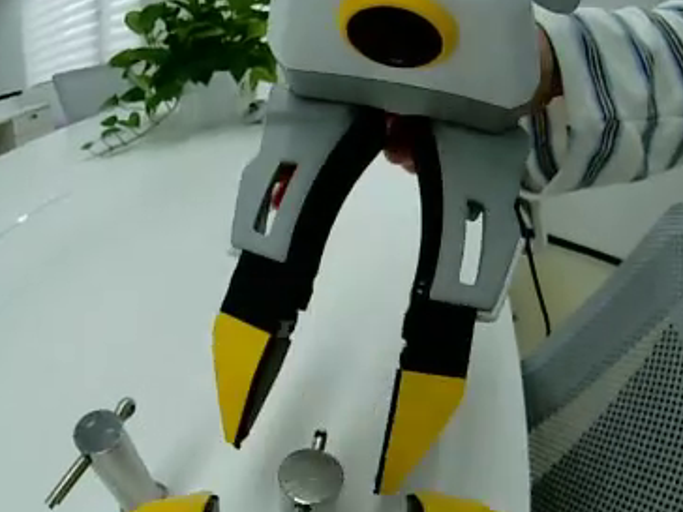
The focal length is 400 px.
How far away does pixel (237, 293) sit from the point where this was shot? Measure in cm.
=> 13.1
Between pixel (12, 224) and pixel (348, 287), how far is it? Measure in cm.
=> 44.6
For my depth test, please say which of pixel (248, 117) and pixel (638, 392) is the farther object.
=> pixel (248, 117)
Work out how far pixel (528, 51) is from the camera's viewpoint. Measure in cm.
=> 8.3
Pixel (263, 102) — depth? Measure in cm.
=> 85.1
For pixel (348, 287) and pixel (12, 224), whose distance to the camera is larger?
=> pixel (12, 224)
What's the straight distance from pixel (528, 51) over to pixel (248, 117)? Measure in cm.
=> 85.8
